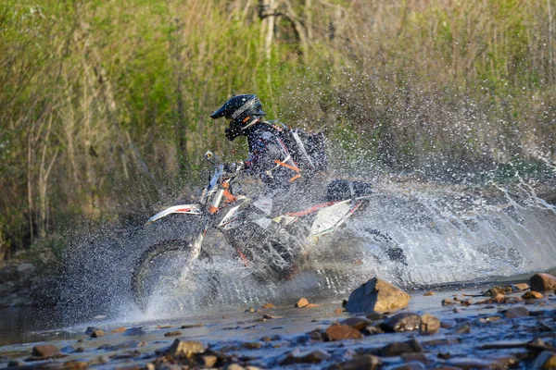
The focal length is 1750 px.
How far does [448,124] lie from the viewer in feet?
95.6

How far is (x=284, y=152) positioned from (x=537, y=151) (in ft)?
39.7

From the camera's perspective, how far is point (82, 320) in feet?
57.5

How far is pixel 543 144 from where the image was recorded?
28750 mm

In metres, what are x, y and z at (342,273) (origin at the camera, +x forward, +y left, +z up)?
(18.00, -0.66, -0.91)

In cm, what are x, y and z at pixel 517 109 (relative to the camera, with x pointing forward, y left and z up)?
(2906, -398, 125)

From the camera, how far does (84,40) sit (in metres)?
30.7

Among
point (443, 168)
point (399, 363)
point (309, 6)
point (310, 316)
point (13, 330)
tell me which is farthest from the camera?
point (309, 6)

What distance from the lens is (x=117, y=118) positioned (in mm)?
31984

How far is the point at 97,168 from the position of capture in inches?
1198

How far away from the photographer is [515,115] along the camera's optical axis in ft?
95.1

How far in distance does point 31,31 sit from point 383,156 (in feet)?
20.5

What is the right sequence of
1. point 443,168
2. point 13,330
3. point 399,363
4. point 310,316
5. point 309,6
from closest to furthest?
point 399,363, point 310,316, point 13,330, point 443,168, point 309,6

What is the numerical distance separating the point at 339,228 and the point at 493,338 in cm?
740

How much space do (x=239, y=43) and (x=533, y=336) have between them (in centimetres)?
2268

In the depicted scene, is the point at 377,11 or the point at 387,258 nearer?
the point at 387,258

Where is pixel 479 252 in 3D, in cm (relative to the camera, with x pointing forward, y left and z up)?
(1894, -218, -73)

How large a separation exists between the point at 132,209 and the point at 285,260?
34.3ft

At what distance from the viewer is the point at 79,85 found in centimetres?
3030

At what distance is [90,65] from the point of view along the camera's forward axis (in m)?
30.8

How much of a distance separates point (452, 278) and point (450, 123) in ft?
38.7

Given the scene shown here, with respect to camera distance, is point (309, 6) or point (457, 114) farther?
point (309, 6)

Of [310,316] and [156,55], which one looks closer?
[310,316]
